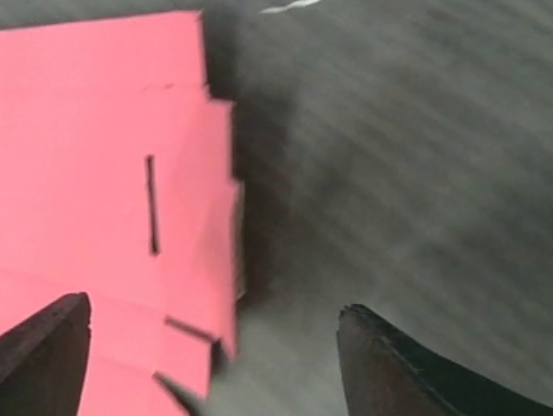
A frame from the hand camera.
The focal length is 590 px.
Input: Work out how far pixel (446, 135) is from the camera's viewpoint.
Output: 6.0 in.
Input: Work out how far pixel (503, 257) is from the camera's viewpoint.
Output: 5.9 in.
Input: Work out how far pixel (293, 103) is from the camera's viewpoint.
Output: 6.8 in.
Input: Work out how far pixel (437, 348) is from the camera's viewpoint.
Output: 6.3 in.
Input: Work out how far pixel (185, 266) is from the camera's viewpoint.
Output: 7.8 in.
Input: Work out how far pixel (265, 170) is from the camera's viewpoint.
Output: 7.1 in.
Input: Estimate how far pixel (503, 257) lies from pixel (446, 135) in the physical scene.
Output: 1.3 in.
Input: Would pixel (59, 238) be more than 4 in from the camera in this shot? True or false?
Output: True.
